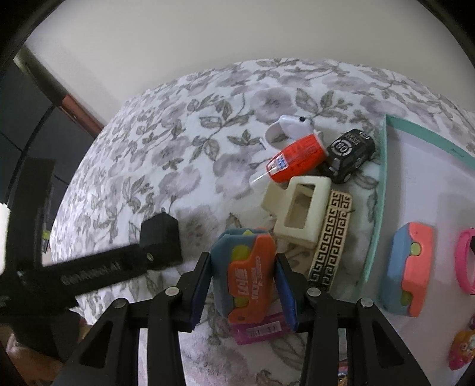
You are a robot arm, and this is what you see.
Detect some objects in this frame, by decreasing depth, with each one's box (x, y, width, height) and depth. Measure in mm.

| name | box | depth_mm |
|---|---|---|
| beige plastic part | [261, 176, 70, 73] | 137 |
| red plastic bottle | [266, 134, 62, 49] | 134 |
| black toy car | [317, 129, 59, 55] | 130 |
| pink box | [231, 312, 60, 33] | 116 |

